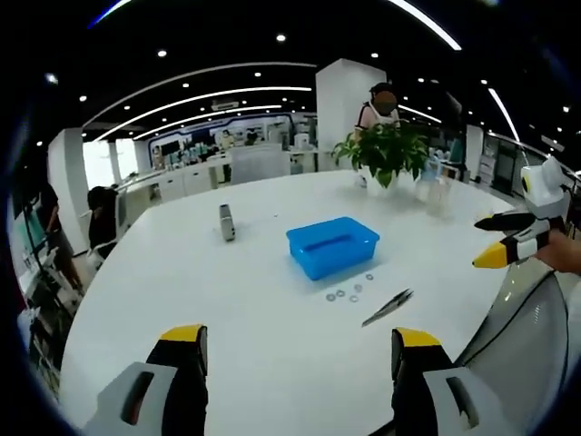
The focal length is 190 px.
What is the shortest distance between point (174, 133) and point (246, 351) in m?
6.00

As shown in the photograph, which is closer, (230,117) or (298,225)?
(298,225)

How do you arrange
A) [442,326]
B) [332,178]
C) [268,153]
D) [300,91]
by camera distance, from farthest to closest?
[300,91] > [268,153] > [332,178] > [442,326]

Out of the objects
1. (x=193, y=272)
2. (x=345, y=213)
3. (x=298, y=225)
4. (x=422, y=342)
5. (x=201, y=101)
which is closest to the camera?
(x=422, y=342)

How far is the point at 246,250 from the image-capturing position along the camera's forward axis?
450 mm

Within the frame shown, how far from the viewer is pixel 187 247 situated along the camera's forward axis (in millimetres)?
471

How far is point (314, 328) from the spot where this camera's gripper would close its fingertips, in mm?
167

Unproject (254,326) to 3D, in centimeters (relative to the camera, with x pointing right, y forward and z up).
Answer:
(-7.2, 26.7, -14.0)

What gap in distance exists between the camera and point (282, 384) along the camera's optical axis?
0.18 meters

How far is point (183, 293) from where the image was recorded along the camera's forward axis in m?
0.32

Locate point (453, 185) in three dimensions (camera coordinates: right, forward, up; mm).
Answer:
(1070, 1006, 353)

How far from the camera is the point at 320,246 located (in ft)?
1.46

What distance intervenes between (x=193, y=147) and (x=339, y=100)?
376.1 cm

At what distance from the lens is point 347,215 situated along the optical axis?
597 mm

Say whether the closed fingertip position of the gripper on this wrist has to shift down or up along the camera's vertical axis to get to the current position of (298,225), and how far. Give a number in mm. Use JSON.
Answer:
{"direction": "up", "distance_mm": 88}

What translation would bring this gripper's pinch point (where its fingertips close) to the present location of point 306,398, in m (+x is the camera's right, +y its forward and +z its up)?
(0.002, 0.053, -0.135)

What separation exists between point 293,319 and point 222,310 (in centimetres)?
12.4

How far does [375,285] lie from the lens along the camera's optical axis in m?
0.33

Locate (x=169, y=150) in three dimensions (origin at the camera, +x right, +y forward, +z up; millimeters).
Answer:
(-3419, 3723, 2212)

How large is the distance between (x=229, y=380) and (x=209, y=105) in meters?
5.83

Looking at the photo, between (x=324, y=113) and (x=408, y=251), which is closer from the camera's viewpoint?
(x=408, y=251)

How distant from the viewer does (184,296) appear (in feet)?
1.03

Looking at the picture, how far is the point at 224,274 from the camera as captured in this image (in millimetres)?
374

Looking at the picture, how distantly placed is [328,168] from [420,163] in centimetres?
308.8

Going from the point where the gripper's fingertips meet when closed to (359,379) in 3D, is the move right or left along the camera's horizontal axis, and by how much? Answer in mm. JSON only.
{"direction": "right", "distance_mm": 69}

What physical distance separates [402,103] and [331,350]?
19.348ft
